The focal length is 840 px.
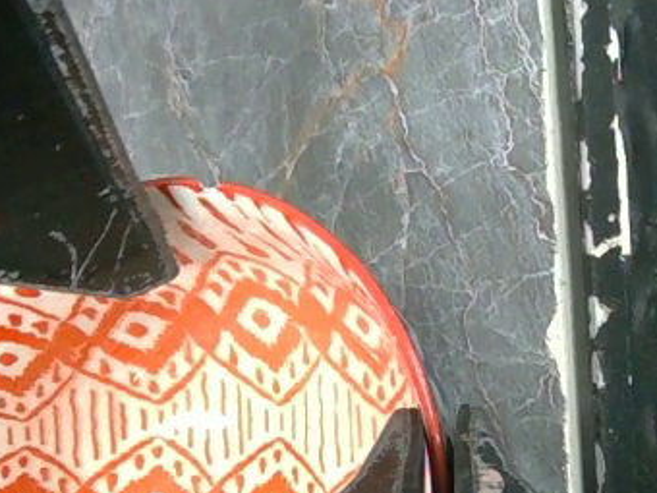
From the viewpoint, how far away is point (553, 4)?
192mm

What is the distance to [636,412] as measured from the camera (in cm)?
17.2

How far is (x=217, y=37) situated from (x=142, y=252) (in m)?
0.113

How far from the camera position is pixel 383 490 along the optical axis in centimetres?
10.0

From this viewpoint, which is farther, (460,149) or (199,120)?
(199,120)

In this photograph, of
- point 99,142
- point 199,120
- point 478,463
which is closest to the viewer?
point 478,463

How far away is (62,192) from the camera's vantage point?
14.3 cm

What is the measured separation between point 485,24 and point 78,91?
10.9 cm

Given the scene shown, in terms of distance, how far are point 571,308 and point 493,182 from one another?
3.6 centimetres

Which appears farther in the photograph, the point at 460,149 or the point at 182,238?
the point at 460,149

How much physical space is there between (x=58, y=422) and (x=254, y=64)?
114mm

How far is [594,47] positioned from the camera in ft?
0.606

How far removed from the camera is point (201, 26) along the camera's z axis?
263 millimetres

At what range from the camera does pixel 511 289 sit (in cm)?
19.3

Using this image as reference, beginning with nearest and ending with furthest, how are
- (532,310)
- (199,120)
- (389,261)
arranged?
(532,310)
(389,261)
(199,120)

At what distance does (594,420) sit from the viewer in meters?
0.178

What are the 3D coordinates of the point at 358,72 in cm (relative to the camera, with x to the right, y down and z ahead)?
(0.9, -4.5, 22.6)

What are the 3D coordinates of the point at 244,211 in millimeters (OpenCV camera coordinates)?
(-15, -6, 158)

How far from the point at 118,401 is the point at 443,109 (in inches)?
4.05

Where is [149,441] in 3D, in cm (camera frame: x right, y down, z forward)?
(-4.0, 4.5, 19.5)

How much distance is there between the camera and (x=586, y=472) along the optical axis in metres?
0.178

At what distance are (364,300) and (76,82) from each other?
6.1cm

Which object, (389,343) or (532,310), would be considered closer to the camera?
(389,343)
